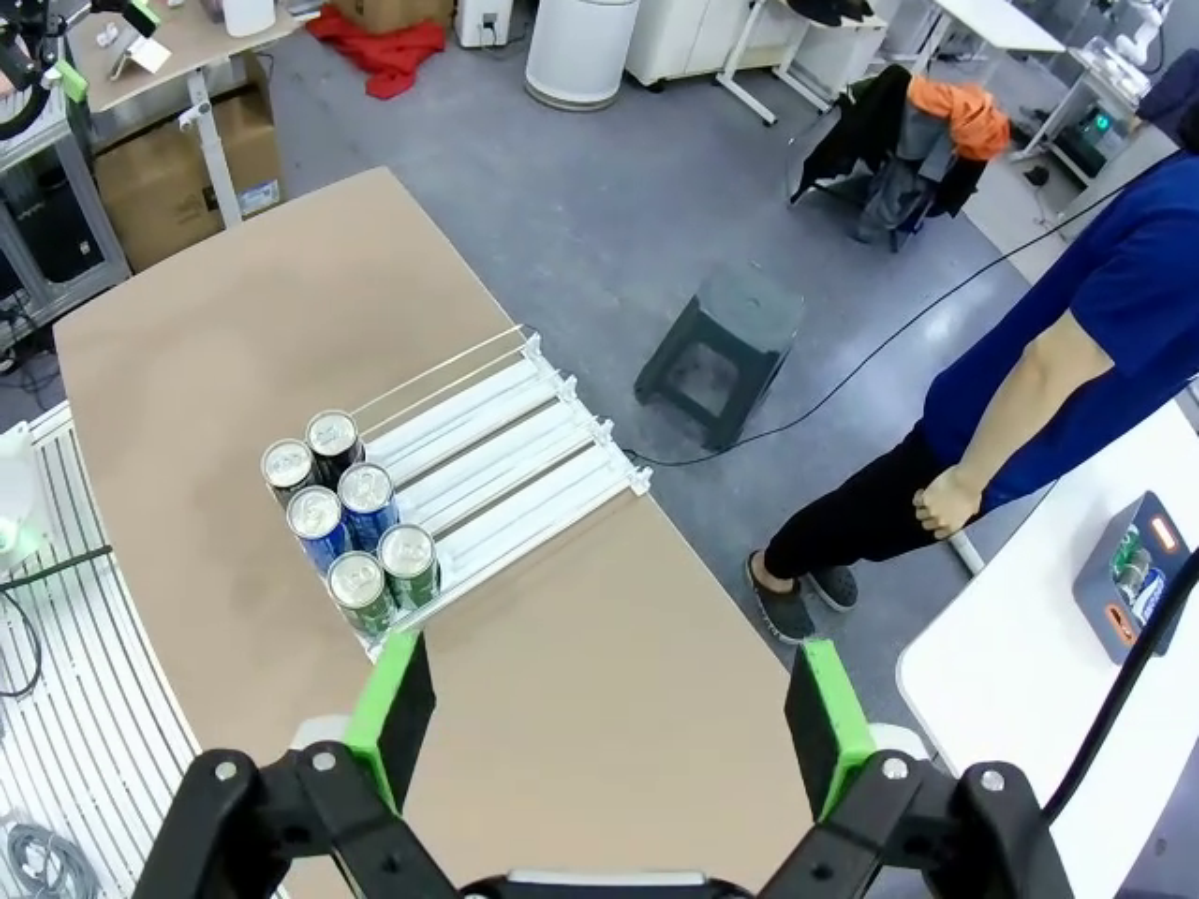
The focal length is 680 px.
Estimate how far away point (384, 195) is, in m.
0.958
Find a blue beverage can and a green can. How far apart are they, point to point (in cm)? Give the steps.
Blue beverage can: at (364, 487), depth ~ 60.4 cm
Green can: at (405, 544), depth ~ 59.1 cm
Offset in the image plane ~ 6.7 cm
Depth offset = 60.4 - 59.1 = 1.3 cm
Distance = sqrt(offset in the image plane**2 + depth offset**2) = sqrt(6.7**2 + 1.3**2) = 6.8 cm
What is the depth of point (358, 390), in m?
0.805
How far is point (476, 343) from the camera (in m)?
0.865
